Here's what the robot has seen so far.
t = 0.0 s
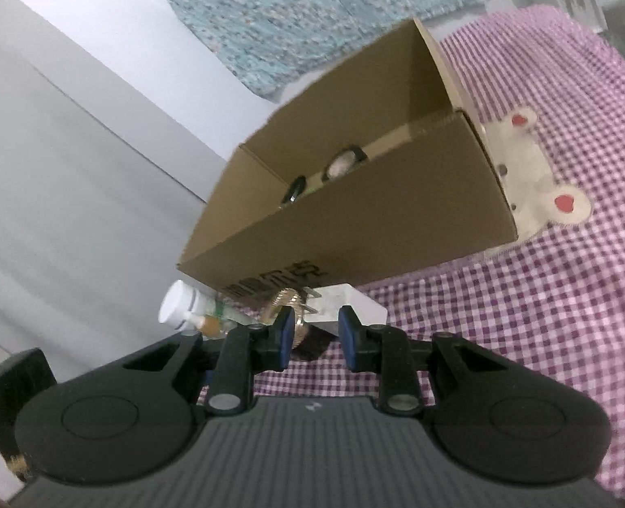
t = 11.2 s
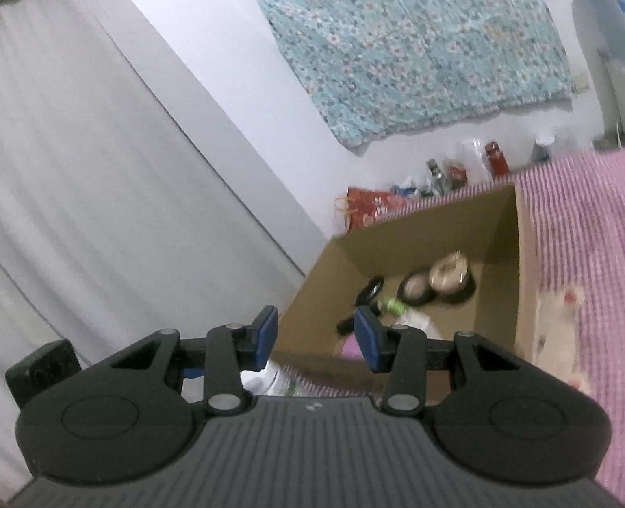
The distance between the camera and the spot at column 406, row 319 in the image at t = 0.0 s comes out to 9.9 inches.
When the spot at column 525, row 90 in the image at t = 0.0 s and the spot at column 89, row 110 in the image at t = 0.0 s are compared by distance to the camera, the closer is the spot at column 525, row 90 in the image at t = 0.0 s.
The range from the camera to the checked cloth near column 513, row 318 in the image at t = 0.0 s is 7.2 inches.
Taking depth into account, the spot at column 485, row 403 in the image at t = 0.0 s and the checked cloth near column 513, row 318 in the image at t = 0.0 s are 6.8 inches apart.
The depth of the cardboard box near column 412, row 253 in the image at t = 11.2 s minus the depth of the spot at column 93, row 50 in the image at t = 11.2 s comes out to -17.5 inches.
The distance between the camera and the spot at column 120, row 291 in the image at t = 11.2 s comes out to 40.3 inches.
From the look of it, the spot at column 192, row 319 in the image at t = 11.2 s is 48.2 inches from the camera.
